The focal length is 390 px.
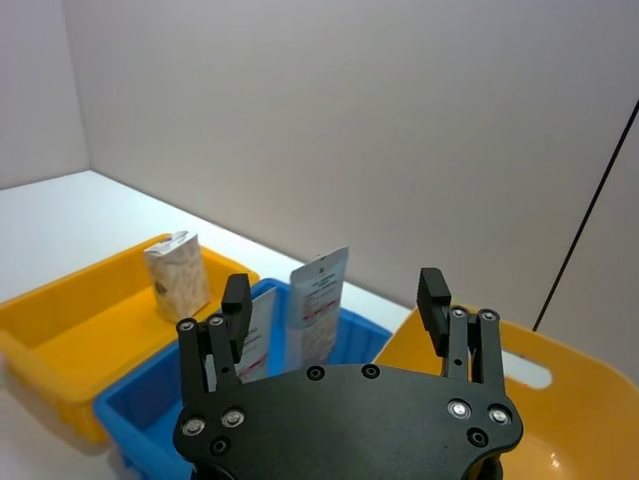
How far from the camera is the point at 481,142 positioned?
1.434 ft

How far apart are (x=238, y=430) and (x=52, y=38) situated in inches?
35.86

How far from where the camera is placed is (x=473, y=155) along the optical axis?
44.7cm

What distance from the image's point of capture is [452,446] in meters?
0.096

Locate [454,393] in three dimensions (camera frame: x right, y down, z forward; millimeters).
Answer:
(38, 45, 112)

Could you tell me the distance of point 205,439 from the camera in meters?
0.102

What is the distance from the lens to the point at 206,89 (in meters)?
0.618

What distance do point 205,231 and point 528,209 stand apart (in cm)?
51.6

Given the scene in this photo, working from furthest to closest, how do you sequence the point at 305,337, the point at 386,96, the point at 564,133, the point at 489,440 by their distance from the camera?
the point at 386,96 → the point at 564,133 → the point at 305,337 → the point at 489,440

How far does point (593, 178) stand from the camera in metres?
0.394

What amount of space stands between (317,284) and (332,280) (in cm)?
1.8

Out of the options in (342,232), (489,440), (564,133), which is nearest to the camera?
(489,440)

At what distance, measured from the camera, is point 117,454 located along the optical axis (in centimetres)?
33.7

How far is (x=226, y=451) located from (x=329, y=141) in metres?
0.478

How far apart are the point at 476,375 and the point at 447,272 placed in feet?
1.342

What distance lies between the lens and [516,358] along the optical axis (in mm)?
516

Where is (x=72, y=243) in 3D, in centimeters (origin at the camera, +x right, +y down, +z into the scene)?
(-39.9, 0.9, 62.3)

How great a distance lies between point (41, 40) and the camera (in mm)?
728

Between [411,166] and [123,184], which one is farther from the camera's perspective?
[123,184]

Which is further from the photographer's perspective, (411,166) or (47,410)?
(411,166)

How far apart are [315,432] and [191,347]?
6.4cm

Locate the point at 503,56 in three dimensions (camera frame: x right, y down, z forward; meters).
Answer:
(0.186, -0.185, 0.396)

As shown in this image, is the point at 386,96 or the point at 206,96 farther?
the point at 206,96
